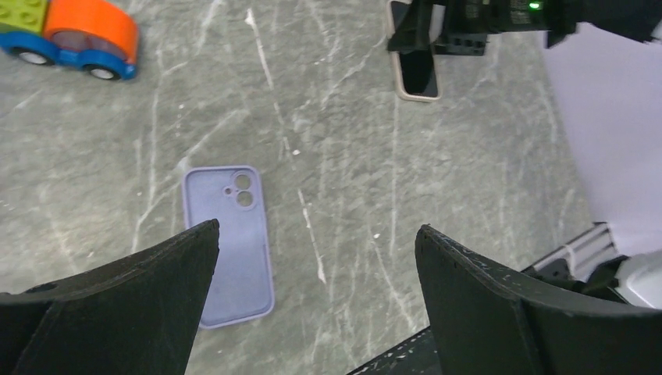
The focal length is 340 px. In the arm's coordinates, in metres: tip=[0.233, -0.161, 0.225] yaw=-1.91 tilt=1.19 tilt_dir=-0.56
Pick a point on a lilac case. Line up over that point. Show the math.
Lilac case: at (215, 187)
Going straight down, the gripper lands at: (219, 253)
Gap right in the picture ≈ -0.011 m
Gap up in the picture ≈ 0.064 m
Picture right, in the arm's axes = (cos(yaw), sin(yaw)) = (cos(-1.91), sin(-1.91)) = (-0.333, -0.943)
Picture up, in the arm's axes = (-sin(yaw), cos(yaw)) = (0.943, -0.333)
Move = gap right * picture right + gap up * picture up = -0.011 * (-0.333, -0.943) + 0.064 * (0.943, -0.333) = (0.064, -0.011) m
Target = tip + move = (0.233, -0.161) + (0.064, -0.011) = (0.297, -0.172) m
Distance to move = sqrt(0.064^2 + (-0.011)^2) = 0.065 m
Already lined up (within 0.02 m)? 0.065 >= 0.02, so no
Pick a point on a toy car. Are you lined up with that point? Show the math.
Toy car: at (69, 33)
Going straight down, the gripper lands at: (219, 253)
Gap right in the picture ≈ -0.138 m
Gap up in the picture ≈ 0.161 m
Picture right, in the arm's axes = (cos(yaw), sin(yaw)) = (cos(-1.91), sin(-1.91)) = (-0.333, -0.943)
Picture up, in the arm's axes = (-sin(yaw), cos(yaw)) = (0.943, -0.333)
Move = gap right * picture right + gap up * picture up = -0.138 * (-0.333, -0.943) + 0.161 * (0.943, -0.333) = (0.198, 0.077) m
Target = tip + move = (0.233, -0.161) + (0.198, 0.077) = (0.431, -0.084) m
Distance to move = sqrt(0.198^2 + 0.077^2) = 0.212 m
Lined up (within 0.02 m)? 0.212 >= 0.02, so no
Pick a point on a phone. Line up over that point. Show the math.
Phone: at (417, 80)
Going straight down, the gripper lands at: (219, 253)
Gap right in the picture ≈ 0.250 m
Gap up in the picture ≈ 0.254 m
Picture right, in the arm's axes = (cos(yaw), sin(yaw)) = (cos(-1.91), sin(-1.91)) = (-0.333, -0.943)
Picture up, in the arm's axes = (-sin(yaw), cos(yaw)) = (0.943, -0.333)
Move = gap right * picture right + gap up * picture up = 0.250 * (-0.333, -0.943) + 0.254 * (0.943, -0.333) = (0.156, -0.320) m
Target = tip + move = (0.233, -0.161) + (0.156, -0.320) = (0.389, -0.481) m
Distance to move = sqrt(0.156^2 + (-0.320)^2) = 0.356 m
Already lined up (within 0.02 m)? 0.356 >= 0.02, so no
